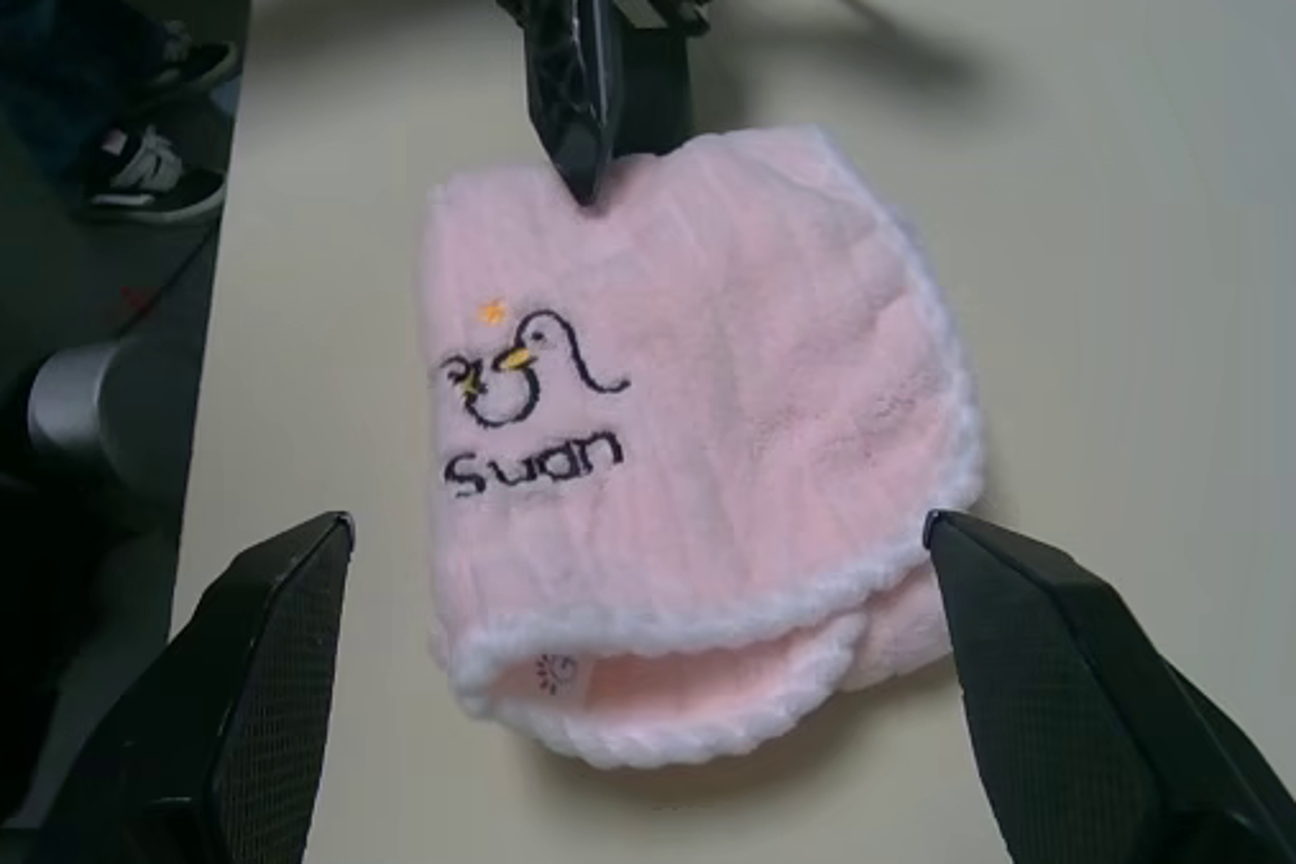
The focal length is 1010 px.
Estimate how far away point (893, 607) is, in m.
0.227
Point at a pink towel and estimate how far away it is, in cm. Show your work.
Pixel: (704, 394)
Edge pixels: (435, 458), (979, 436)
Apparent span = √((979 - 435)² + (458 - 436)²) = 544 px
True span ≈ 12.8 cm
Depth = focal length · true span / apparent span = 1010 · 12.8 / 544 = 23.8 cm
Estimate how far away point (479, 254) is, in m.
0.273
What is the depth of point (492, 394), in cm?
24.7
